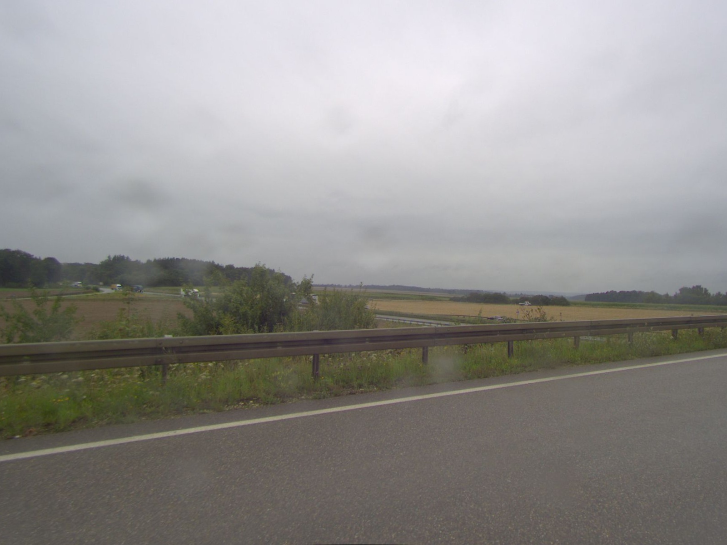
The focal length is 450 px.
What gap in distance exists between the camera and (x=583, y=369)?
7298 millimetres

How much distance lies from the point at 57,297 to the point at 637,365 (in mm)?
13056

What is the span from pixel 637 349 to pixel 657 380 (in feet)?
10.5

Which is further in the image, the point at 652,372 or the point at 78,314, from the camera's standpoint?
the point at 78,314

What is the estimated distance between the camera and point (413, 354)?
7492 mm

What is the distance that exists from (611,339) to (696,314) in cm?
302

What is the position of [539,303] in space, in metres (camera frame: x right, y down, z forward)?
(5.82, 0.98, 14.87)

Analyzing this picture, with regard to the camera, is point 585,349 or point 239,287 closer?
point 585,349

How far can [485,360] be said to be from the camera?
7.83 m

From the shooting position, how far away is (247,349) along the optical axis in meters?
5.57

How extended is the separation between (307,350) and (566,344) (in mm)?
5802

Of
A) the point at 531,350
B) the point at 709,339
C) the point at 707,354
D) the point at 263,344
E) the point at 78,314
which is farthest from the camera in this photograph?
the point at 78,314

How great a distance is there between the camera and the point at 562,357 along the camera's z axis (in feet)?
27.5

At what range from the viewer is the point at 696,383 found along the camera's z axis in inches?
253

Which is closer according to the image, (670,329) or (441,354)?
(441,354)

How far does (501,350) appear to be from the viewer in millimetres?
8356

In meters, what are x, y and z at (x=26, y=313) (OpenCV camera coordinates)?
(-8.22, 0.95, 10.86)

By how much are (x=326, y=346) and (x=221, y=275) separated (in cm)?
680

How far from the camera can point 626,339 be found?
961 centimetres

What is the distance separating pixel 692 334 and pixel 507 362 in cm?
704

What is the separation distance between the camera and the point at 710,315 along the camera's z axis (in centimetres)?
1177

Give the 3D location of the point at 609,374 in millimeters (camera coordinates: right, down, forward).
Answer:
(3863, 1543, 7049)

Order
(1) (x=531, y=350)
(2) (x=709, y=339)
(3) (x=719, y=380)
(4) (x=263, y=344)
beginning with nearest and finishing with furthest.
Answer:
(4) (x=263, y=344) → (3) (x=719, y=380) → (1) (x=531, y=350) → (2) (x=709, y=339)
